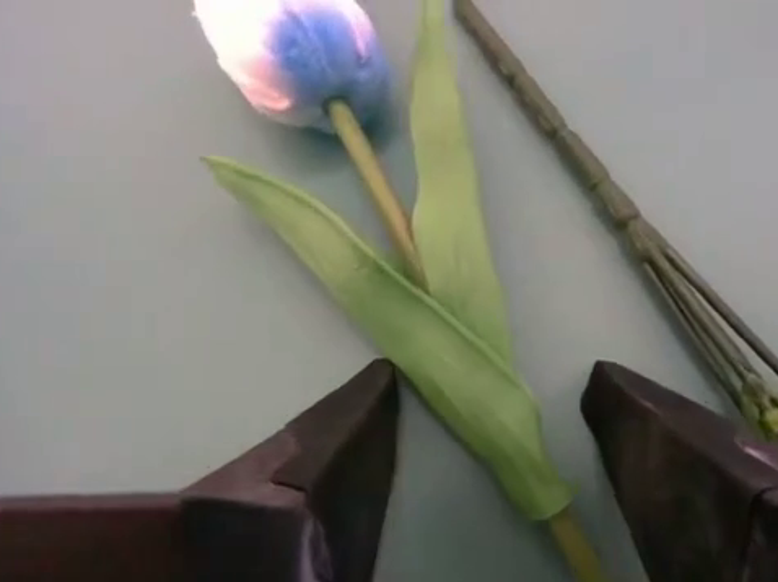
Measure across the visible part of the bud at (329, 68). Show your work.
True span ≈ 3.4 cm
Opposite edges: (222, 68), (388, 68)
Span in the image = 388 - 222 = 166 px
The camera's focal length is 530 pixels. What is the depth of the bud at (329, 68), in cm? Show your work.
Distance from the camera = focal length · true span / span in the image = 530 · 3.4 / 166 = 10.9 cm
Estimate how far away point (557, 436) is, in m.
0.103
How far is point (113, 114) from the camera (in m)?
0.126
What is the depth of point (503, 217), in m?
0.115
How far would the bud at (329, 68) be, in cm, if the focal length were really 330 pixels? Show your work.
Distance from the camera = focal length · true span / span in the image = 330 · 3.4 / 166 = 6.8 cm
